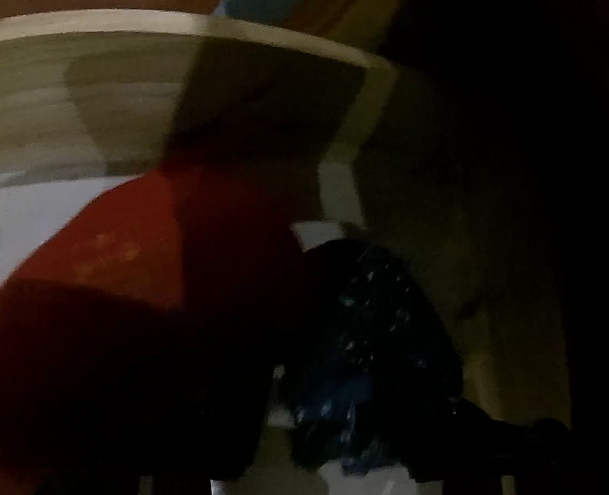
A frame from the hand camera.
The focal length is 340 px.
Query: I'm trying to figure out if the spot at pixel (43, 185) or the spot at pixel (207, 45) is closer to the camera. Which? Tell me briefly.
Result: The spot at pixel (207, 45) is in front.
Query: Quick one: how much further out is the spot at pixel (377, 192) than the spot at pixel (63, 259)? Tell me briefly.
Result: The gap is 4.7 inches.
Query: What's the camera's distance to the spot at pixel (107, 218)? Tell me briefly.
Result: 4.5 inches.
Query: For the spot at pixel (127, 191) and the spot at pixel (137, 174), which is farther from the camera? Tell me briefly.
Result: Probably the spot at pixel (137, 174).
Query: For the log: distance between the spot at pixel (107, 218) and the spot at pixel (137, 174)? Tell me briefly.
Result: It's about 2.4 inches.
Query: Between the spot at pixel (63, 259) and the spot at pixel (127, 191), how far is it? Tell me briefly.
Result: It's about 1.6 inches.
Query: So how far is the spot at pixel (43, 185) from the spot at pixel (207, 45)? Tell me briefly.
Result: That's roughly 4.4 inches.
